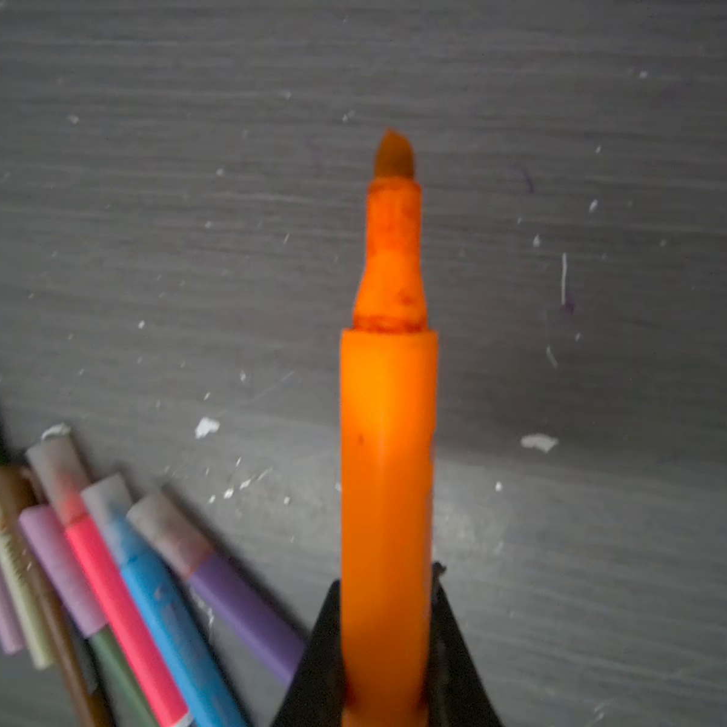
Give me the range from the camera to the pink cap at [40, 523].
Answer:
7 in
Could you figure out which of the translucent pinkish pen cap at [157, 518] and the orange pen is farther away?
Answer:
The translucent pinkish pen cap
distance the translucent pinkish pen cap at [157, 518] and the orange pen at [375, 374]
Answer:
6 in
